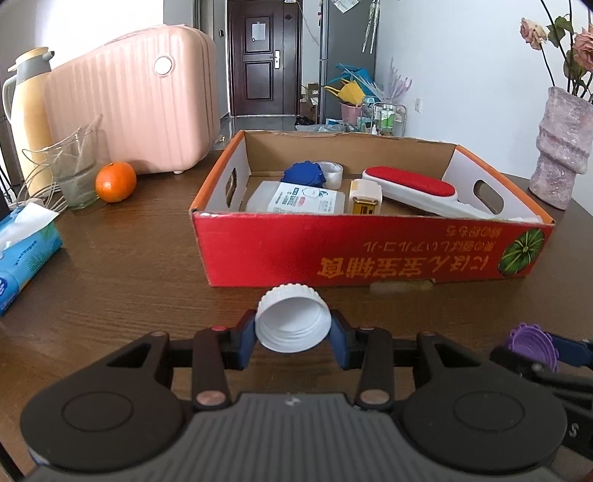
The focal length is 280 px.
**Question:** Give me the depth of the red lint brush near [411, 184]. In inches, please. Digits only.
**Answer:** 12.2

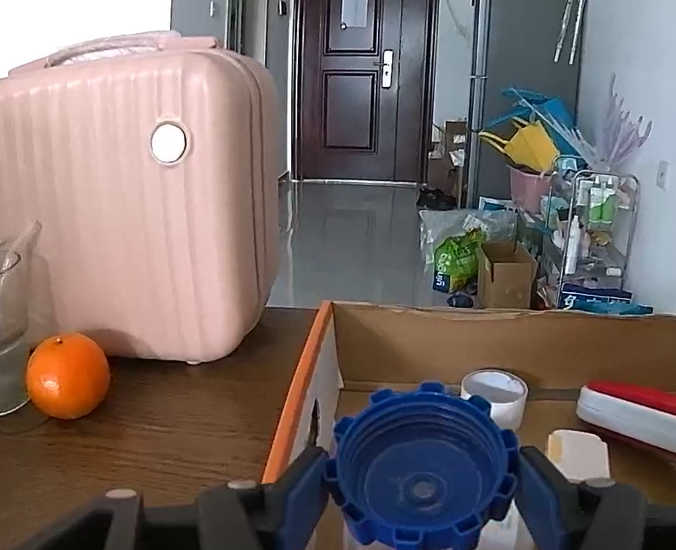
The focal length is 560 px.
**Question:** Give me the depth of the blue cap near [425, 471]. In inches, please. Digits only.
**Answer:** 5.9

